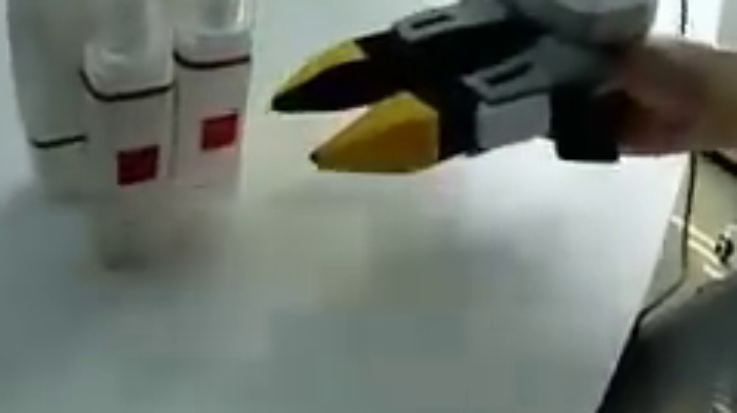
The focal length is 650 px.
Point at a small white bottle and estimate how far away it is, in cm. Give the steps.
Location: (127, 57)
Edge pixels: (87, 114), (174, 114)
Size in pixels = 174 − 87 = 87 px
Physical size ≈ 2.9 cm
Depth = focal length × physical size / size in pixels = 650 × 2.9 / 87 = 21.7 cm
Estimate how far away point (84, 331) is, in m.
0.23
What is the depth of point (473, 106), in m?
0.25
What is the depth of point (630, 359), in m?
0.28
